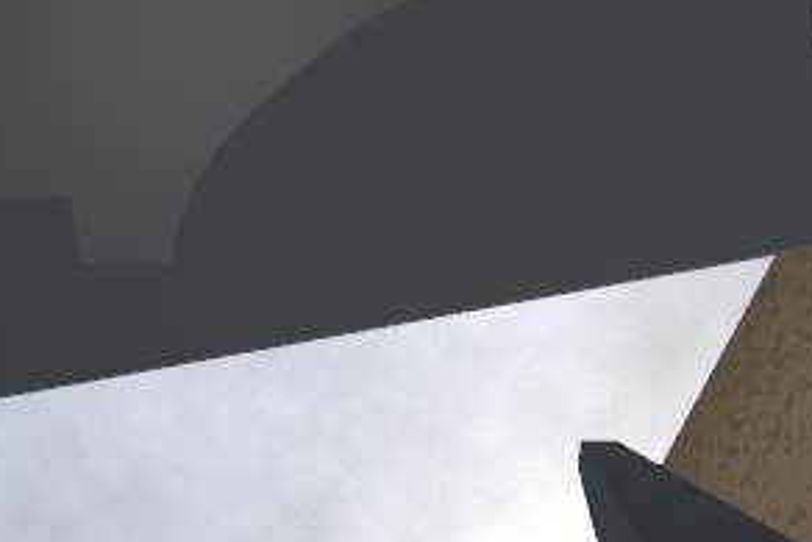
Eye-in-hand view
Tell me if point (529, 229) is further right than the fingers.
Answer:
yes
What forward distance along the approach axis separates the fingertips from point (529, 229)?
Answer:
Close to 0.4 inches.
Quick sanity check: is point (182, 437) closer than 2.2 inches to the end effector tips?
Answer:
no
